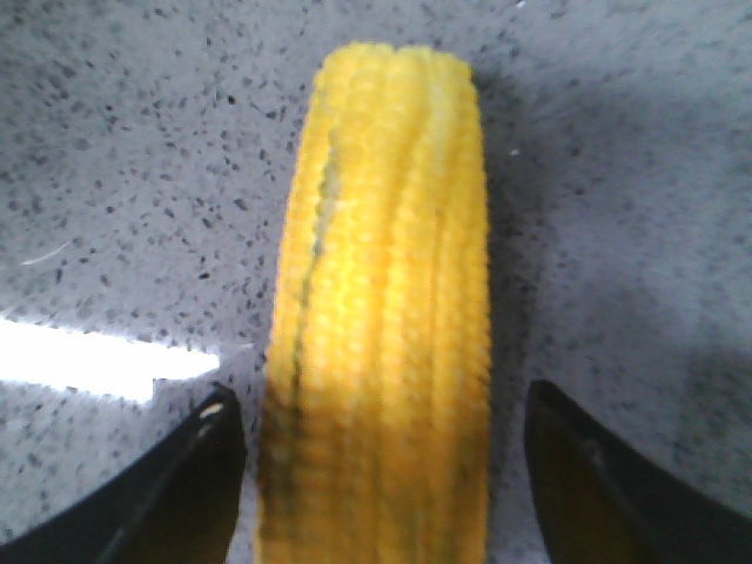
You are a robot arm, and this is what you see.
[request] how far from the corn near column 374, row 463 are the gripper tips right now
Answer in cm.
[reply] 1.2 centimeters
